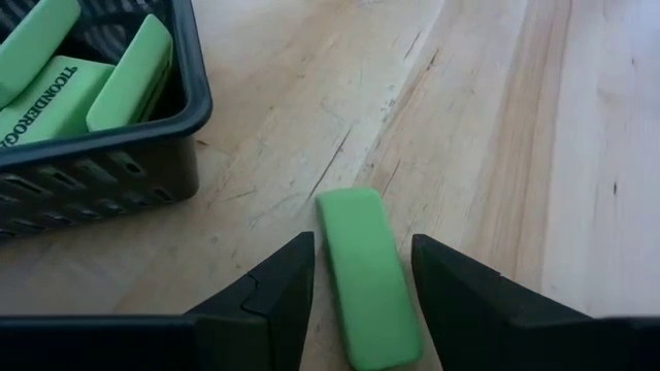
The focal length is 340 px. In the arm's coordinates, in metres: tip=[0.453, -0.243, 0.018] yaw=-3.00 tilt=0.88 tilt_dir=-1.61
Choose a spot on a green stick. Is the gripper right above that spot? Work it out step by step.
Green stick: pixel (366, 277)
Where the gripper would land: (363, 246)
Error right in the picture ≈ -0.002 m
Error up in the picture ≈ -0.011 m
Picture right, in the arm's axes = (cos(yaw), sin(yaw)) = (cos(-3.00), sin(-3.00)) = (-0.990, -0.141)
Picture up, in the arm's axes = (-sin(yaw), cos(yaw)) = (0.141, -0.990)
Move = error right × picture right + error up × picture up = -0.002 × (-0.990, -0.141) + (-0.011) × (0.141, -0.990) = (0.000, 0.011) m
Goal = tip + move = (0.453, -0.243) + (0.000, 0.011) = (0.453, -0.232) m
Length of the move = √(0.000² + 0.011²) = 0.011 m
Lined up (within 0.02 m)? 0.011 < 0.02, so yes
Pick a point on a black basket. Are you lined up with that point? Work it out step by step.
Black basket: pixel (114, 155)
Where the gripper would land: (363, 246)
Error right in the picture ≈ -0.063 m
Error up in the picture ≈ 0.002 m
Picture right, in the arm's axes = (cos(yaw), sin(yaw)) = (cos(-3.00), sin(-3.00)) = (-0.990, -0.141)
Picture up, in the arm's axes = (-sin(yaw), cos(yaw)) = (0.141, -0.990)
Move = error right × picture right + error up × picture up = -0.063 × (-0.990, -0.141) + 0.002 × (0.141, -0.990) = (0.063, 0.007) m
Goal = tip + move = (0.453, -0.243) + (0.063, 0.007) = (0.516, -0.236) m
Length of the move = √(0.063² + 0.007²) = 0.063 m
Lined up (within 0.02 m)? 0.063 ≥ 0.02, so no
